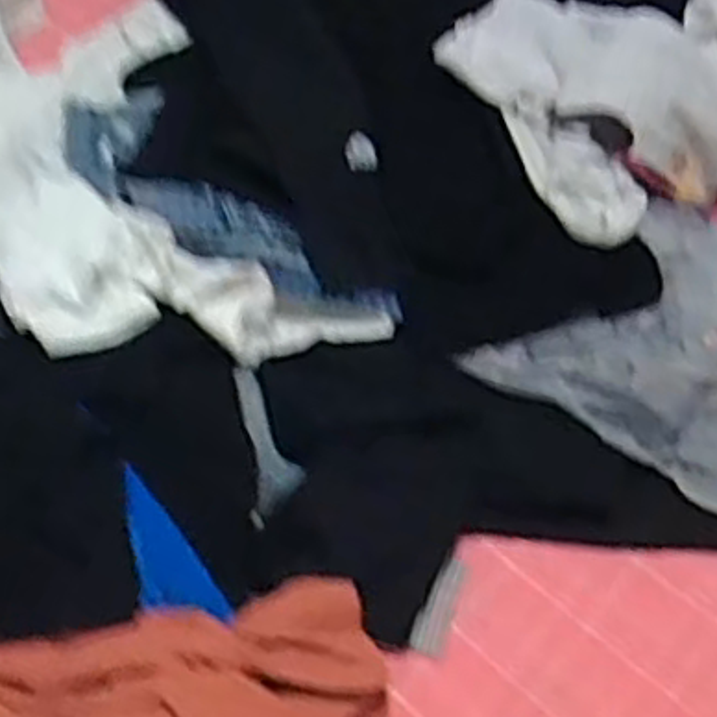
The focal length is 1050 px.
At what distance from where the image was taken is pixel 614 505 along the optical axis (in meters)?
0.94

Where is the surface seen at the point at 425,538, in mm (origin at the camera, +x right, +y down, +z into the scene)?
(58, 157, 941)

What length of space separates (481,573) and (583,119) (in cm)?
41.7

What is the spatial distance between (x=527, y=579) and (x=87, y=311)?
444 millimetres

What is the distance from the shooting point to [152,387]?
2.839ft

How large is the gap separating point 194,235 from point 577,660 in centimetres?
49.6

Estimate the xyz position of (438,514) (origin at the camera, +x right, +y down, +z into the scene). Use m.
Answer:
(0.070, 0.136, 0.940)

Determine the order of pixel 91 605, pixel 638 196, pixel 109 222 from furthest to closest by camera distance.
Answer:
pixel 638 196 → pixel 109 222 → pixel 91 605

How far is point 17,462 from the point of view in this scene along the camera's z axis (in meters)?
0.80

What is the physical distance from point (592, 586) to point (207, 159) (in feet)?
1.87

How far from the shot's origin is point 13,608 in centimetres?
78.4

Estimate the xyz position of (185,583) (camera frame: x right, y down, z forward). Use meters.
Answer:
(-0.132, 0.169, 0.801)

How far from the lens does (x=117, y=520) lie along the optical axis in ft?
2.64

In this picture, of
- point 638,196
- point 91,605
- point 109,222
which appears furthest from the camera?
point 638,196

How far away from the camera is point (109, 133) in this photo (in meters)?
1.11

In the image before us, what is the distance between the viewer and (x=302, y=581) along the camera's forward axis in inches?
32.25

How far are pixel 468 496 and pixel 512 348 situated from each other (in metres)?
0.14

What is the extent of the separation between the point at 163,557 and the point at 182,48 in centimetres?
68.4

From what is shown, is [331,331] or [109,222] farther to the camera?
[331,331]

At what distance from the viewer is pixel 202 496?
2.773ft

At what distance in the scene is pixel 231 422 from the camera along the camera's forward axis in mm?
887

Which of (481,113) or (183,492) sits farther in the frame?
(481,113)

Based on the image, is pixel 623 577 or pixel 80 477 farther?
pixel 623 577
